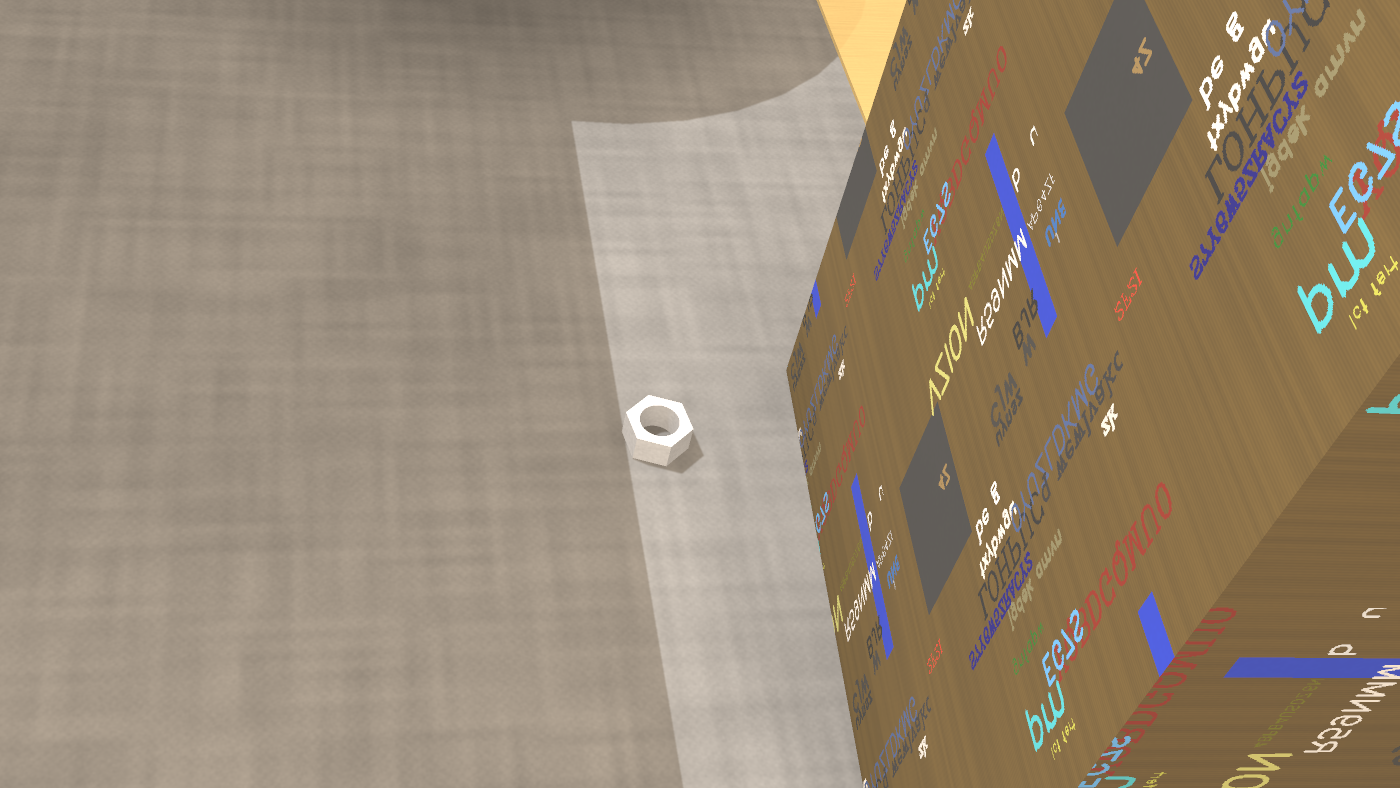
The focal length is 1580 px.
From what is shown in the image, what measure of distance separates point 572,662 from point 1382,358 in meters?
0.186

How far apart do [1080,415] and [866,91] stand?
243 mm

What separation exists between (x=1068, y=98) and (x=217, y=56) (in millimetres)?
255

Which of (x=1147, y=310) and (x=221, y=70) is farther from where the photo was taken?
(x=221, y=70)

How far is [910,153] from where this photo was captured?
0.926 feet

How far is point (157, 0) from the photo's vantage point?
1.347 feet

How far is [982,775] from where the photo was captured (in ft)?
0.781

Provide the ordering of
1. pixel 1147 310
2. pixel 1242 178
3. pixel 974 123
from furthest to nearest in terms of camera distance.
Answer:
1. pixel 974 123
2. pixel 1147 310
3. pixel 1242 178

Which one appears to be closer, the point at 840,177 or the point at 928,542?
the point at 928,542

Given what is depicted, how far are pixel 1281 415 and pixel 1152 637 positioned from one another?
37mm

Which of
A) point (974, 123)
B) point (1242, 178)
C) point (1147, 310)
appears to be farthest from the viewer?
point (974, 123)

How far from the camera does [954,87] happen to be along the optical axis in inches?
10.30

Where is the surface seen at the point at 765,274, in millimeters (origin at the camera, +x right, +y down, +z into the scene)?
(16, -29, 383)

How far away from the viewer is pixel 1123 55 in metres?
0.202

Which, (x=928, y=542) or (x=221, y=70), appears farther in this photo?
(x=221, y=70)

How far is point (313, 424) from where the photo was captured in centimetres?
32.8

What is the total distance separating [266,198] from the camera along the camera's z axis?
37.0cm

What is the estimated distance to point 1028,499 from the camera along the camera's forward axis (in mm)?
226

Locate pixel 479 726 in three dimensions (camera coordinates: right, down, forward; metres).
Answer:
(-0.040, 0.061, 0.289)

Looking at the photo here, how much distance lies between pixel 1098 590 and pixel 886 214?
110 millimetres

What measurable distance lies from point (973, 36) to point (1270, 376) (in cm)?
10.6

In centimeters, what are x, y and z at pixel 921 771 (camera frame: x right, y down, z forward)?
(3.7, 6.3, 26.4)

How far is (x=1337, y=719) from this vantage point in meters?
0.199
